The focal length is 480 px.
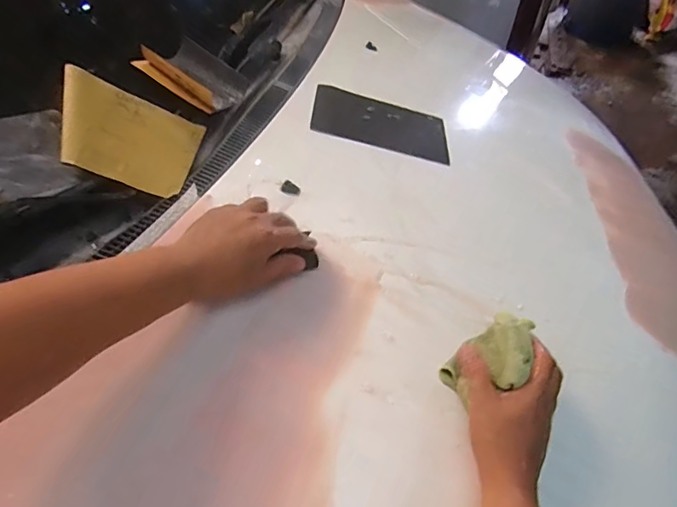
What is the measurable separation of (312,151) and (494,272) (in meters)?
0.303

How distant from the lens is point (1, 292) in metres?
0.307

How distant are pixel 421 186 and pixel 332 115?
198 mm

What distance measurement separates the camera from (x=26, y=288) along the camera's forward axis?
1.047 feet

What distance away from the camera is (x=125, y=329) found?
1.243ft

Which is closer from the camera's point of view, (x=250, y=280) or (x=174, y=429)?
(x=174, y=429)

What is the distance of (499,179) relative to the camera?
2.503 ft

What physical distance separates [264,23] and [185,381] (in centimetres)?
82.1

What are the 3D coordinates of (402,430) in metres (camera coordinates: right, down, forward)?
(0.062, 0.172, 0.467)

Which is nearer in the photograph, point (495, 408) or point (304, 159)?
point (495, 408)

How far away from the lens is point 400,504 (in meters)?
0.426

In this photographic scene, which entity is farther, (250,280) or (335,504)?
(250,280)

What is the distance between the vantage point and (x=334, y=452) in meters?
0.438

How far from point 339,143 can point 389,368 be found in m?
0.360

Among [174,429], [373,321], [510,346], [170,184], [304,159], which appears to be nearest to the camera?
[174,429]

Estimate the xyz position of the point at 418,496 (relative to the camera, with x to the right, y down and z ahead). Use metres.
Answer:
(0.072, 0.217, 0.432)

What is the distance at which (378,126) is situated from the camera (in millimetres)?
787

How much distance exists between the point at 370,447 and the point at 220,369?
0.157 m

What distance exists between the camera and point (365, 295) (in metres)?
0.551

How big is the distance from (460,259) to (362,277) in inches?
5.69

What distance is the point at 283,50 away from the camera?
3.048 feet

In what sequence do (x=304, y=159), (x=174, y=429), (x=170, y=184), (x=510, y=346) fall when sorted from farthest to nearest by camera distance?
(x=304, y=159), (x=170, y=184), (x=510, y=346), (x=174, y=429)

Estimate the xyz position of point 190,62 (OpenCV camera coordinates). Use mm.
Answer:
(-228, -294, 751)
